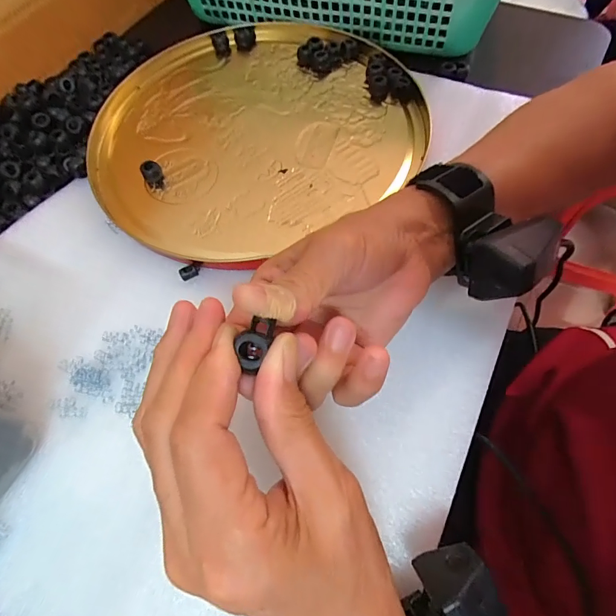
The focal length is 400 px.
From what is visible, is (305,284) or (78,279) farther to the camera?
(78,279)

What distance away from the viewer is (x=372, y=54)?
40.9 centimetres

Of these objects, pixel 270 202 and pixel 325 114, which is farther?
pixel 325 114

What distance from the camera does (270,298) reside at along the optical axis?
150mm

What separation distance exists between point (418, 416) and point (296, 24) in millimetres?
419

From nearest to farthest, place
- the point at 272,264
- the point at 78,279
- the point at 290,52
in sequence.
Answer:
the point at 272,264, the point at 78,279, the point at 290,52

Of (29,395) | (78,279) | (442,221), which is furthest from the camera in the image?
(78,279)

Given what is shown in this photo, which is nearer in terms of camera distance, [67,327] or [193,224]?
[67,327]

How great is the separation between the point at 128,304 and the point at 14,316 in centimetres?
8.3

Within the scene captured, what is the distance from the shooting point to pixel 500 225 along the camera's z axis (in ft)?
0.751

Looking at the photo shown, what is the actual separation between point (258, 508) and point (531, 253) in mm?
176

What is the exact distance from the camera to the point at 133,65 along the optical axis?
1.382ft

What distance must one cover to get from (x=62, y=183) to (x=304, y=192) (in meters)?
0.215

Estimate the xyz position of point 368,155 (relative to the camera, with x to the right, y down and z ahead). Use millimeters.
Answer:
(51, -130, 343)

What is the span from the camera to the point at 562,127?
0.265 m

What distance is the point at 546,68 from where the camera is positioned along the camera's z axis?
521 millimetres

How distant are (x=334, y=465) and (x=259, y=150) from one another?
0.294 metres

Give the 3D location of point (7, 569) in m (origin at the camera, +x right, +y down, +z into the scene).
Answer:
(-0.165, 0.144, 0.220)

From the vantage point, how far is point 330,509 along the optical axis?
14.2 centimetres

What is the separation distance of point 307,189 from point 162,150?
5.66 inches

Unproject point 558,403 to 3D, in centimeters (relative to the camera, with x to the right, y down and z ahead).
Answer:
(20.1, 7.6, 32.1)

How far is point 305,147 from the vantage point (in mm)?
351

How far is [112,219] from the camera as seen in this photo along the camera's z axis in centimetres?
32.5
